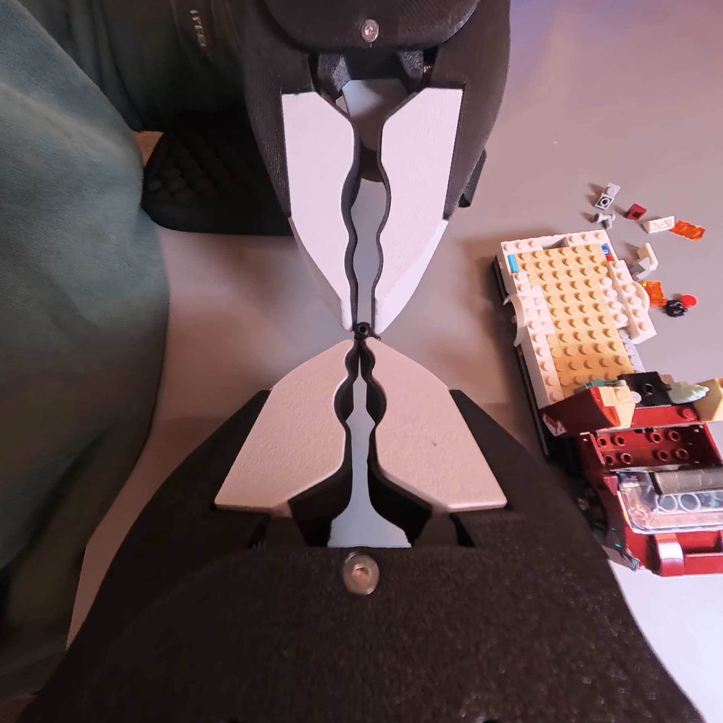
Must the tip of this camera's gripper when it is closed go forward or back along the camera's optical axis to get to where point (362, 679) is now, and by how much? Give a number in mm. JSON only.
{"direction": "back", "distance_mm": 105}

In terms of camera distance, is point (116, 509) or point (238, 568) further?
point (116, 509)

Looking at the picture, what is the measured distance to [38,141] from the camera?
0.150m

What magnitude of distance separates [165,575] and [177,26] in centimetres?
32.1

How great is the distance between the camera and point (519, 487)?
0.067 m

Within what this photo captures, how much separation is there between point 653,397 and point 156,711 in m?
0.183

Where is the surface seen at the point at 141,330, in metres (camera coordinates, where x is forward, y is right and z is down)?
(0.196, -0.143, -0.020)

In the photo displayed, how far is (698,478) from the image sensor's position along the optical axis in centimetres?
10.6

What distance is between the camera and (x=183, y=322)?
221mm

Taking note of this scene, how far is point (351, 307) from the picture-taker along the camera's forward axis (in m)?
0.136

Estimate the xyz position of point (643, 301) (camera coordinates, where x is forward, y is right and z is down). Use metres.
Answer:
(0.168, 0.156, -0.033)

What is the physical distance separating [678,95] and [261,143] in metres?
0.348

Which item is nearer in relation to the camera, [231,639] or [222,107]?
[231,639]

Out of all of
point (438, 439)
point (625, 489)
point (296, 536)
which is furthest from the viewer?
point (625, 489)

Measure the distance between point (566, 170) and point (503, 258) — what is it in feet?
0.372

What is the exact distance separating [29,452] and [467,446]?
0.613 feet

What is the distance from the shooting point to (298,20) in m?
0.100

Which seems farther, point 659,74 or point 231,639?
point 659,74

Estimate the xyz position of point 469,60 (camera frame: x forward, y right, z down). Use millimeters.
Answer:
(101, 36, -100)

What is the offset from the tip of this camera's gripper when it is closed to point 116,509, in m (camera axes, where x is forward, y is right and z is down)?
(0.037, -0.145, 0.097)

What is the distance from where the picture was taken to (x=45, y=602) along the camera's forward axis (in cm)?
17.7

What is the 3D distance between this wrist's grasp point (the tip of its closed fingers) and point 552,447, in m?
0.116

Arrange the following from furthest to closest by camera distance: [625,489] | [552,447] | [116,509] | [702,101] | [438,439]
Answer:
[702,101] > [116,509] > [552,447] > [625,489] > [438,439]

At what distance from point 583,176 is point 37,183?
34.0 cm

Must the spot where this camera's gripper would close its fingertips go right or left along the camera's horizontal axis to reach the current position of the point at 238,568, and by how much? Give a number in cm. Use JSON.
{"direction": "left", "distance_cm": 2.0}

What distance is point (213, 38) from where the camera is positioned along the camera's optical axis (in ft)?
0.674

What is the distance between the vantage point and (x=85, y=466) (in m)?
0.167
